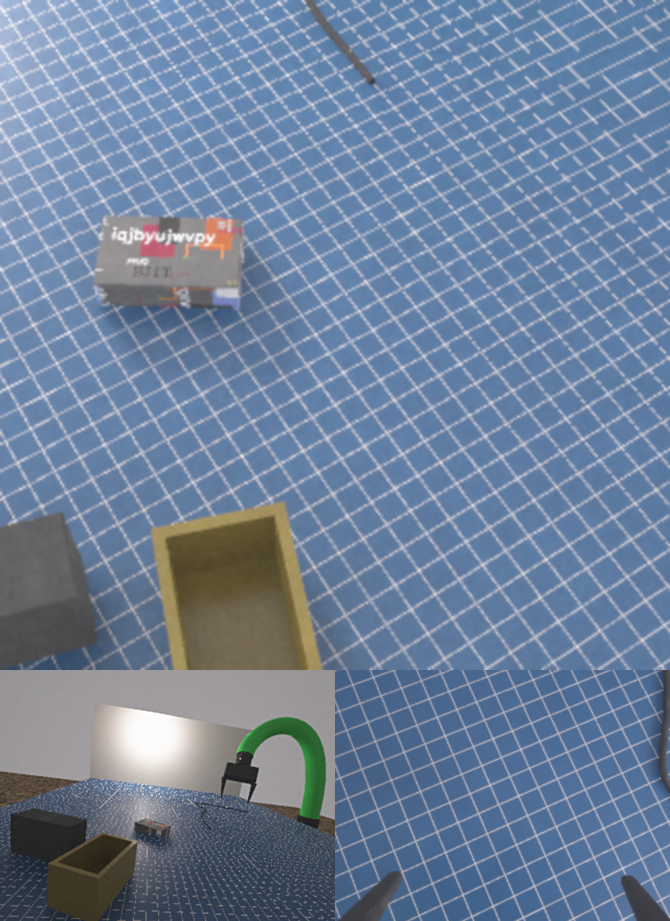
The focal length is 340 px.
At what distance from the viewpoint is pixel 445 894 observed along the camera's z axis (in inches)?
8.97

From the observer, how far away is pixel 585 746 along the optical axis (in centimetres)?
23.8

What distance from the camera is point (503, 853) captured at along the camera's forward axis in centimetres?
23.0

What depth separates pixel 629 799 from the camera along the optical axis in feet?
0.762

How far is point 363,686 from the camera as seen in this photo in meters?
0.246

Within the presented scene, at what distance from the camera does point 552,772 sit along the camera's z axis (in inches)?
9.29

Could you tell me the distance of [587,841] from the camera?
0.230 metres

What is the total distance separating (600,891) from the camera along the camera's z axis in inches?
8.88
